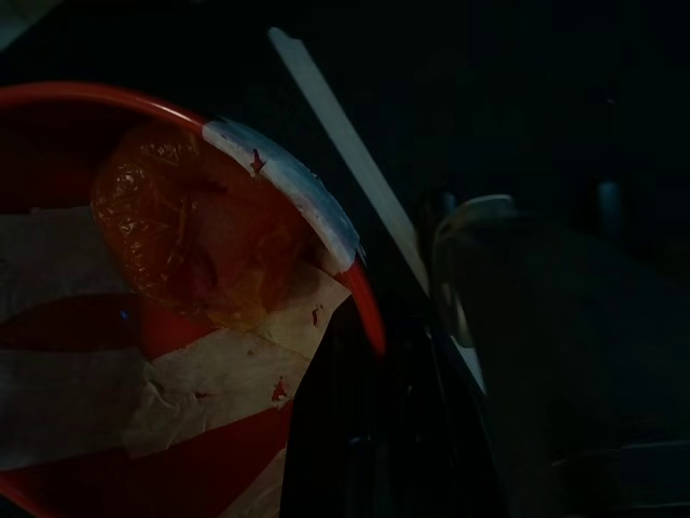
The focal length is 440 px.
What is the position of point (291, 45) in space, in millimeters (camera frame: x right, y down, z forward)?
(-80, -298, 616)

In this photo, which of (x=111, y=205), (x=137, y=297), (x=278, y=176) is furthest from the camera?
(x=137, y=297)

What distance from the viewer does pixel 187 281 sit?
125 millimetres

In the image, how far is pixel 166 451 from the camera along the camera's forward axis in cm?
13.9

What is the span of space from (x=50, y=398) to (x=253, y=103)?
0.570m

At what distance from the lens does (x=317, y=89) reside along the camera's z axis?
624 millimetres

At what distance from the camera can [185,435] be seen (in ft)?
0.465

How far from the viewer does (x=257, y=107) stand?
2.054ft

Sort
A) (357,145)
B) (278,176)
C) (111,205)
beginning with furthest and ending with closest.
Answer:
(357,145) > (111,205) > (278,176)

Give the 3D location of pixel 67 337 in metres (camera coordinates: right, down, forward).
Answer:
(-0.084, 0.024, 0.130)

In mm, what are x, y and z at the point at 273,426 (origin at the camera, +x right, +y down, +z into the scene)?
(-24, 54, 141)

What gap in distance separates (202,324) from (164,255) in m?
0.033

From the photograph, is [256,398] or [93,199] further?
[256,398]

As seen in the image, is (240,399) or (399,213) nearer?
(240,399)

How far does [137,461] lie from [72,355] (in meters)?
0.038

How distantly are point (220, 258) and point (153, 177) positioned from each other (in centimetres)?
2.9

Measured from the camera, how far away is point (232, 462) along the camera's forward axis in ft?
0.452

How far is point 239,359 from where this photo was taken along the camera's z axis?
14.2 centimetres

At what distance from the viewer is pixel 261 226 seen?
0.391 ft

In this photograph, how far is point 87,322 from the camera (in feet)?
0.441

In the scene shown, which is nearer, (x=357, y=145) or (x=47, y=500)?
(x=47, y=500)

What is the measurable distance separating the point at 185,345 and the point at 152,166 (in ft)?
0.212

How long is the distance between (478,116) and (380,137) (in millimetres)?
142
